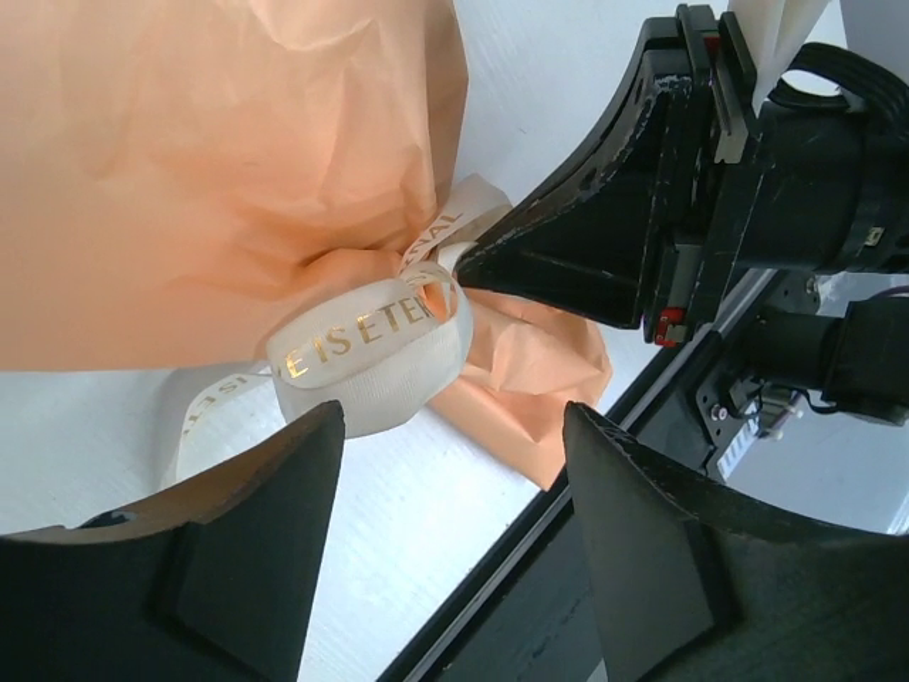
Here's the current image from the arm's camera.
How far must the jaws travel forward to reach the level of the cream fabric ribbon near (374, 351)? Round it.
Depth-wise, along the approach, the cream fabric ribbon near (374, 351) lies in front of the fingers by 4 centimeters.

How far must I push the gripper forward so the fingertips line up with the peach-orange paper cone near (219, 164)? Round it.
Depth-wise, along the approach, the peach-orange paper cone near (219, 164) lies in front of the fingers by 8 centimeters.

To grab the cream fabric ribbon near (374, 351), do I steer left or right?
To center on the cream fabric ribbon near (374, 351), the arm must translate left.

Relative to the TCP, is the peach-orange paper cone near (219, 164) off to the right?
No.

